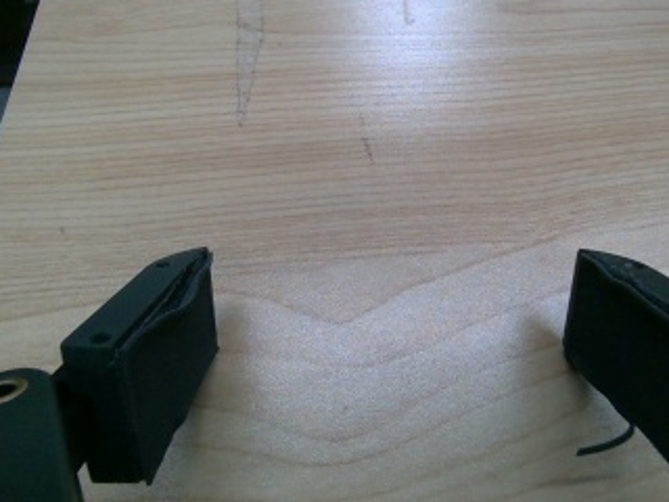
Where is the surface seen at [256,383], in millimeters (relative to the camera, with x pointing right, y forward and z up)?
(-17, 102, -30)

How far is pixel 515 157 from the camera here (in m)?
0.130

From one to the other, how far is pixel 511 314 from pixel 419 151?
0.053 m

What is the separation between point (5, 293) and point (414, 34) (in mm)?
144

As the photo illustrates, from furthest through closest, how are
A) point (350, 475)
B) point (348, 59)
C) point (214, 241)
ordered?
point (348, 59)
point (214, 241)
point (350, 475)

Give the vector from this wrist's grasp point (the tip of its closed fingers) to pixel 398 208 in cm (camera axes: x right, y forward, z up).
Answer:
(0.3, 1.0, 1.9)

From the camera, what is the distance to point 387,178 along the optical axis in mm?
127

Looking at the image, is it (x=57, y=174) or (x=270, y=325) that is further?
(x=57, y=174)

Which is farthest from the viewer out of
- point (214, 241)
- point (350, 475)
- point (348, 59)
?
point (348, 59)

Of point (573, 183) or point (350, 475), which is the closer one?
point (350, 475)

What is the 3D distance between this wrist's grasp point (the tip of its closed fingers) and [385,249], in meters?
0.009

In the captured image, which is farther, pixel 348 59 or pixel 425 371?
pixel 348 59

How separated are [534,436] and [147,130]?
0.432 ft

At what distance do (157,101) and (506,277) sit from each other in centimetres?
11.6

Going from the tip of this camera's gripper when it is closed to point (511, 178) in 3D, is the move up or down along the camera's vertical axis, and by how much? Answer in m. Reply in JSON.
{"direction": "up", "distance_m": 0.028}

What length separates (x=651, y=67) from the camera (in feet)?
0.480

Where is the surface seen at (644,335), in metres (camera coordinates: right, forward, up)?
(0.049, 0.069, -0.013)

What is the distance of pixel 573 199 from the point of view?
0.123 meters

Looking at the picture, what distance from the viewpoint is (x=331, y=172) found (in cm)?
12.9

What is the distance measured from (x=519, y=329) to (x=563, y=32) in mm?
113

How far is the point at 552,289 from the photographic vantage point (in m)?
0.111

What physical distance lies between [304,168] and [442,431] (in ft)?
0.254

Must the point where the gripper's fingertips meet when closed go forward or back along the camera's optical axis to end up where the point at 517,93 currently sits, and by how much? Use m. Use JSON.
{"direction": "forward", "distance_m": 0.029}

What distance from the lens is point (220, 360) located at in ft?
0.343

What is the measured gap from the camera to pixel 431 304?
0.109 meters

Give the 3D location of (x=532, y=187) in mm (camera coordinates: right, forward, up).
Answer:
(56, 125, 18)

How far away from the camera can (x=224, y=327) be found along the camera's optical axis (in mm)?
109
